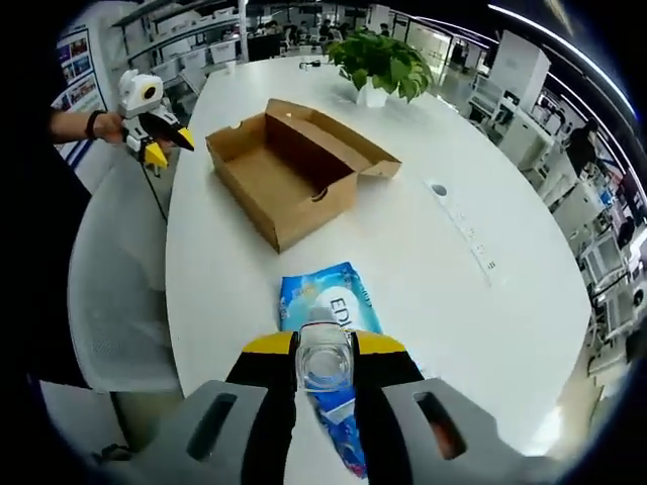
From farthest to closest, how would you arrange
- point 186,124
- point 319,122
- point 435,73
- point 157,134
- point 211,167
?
point 435,73
point 186,124
point 319,122
point 211,167
point 157,134

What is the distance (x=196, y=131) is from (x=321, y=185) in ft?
1.62

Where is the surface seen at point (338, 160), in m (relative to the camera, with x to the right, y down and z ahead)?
(0.023, -0.131, 0.337)

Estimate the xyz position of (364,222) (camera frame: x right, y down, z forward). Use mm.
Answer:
(72, -29, 377)

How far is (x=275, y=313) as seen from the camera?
28.4cm

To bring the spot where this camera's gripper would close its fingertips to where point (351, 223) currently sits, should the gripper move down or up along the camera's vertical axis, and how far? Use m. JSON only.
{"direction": "up", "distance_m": 0.083}

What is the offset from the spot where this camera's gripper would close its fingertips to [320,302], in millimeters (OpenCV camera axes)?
(-15, 23, 129)

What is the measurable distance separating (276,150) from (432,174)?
1.281 ft

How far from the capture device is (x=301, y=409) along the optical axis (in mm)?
213

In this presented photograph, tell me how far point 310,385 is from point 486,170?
2.527 feet

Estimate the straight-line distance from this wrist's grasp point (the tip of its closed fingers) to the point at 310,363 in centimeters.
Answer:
4.8

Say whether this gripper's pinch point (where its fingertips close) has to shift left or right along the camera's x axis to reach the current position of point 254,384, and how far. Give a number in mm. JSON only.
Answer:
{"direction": "left", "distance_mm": 36}

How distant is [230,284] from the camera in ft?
0.98

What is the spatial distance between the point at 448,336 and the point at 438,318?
0.04 m

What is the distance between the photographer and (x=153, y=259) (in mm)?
303

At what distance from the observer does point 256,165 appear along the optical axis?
44.1 centimetres

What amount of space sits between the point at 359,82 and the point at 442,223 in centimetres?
46.3

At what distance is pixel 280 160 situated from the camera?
45.2 centimetres

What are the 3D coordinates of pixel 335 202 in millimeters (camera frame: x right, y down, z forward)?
(17, -58, 332)

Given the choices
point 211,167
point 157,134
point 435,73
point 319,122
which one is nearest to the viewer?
point 157,134

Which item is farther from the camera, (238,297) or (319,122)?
(319,122)

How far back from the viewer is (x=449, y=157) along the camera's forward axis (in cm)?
53.2

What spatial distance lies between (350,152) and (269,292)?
360 mm

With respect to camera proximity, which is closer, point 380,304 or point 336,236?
point 380,304

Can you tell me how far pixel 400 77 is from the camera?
0.47m

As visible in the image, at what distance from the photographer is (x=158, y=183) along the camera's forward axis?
373 millimetres
